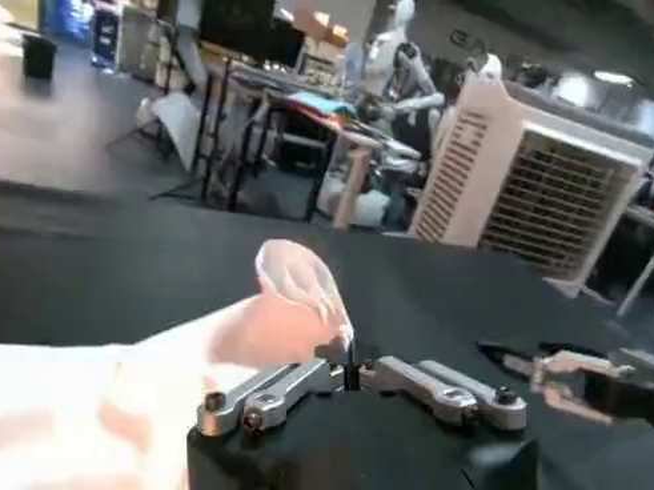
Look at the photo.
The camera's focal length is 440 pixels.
<question>farther from camera: pixel (69, 31) or pixel (485, 244)?</question>
<answer>pixel (69, 31)</answer>
<question>Give the depth of pixel (112, 257) relative to the camera. I need it in m. Leave out the unit.</question>
<answer>0.46</answer>
<question>Give an estimate of the distance between pixel (69, 31) and pixel (633, 25). I need it in m. Leave out the unit.</question>
<answer>7.44</answer>
<question>Tell me which of pixel (61, 152) and pixel (633, 25) sits nearer to the lens.</question>
<answer>pixel (61, 152)</answer>
<question>From this vantage point, how far off is pixel (460, 284)? I need it in m. Leave out the unit.</question>
<answer>0.68</answer>
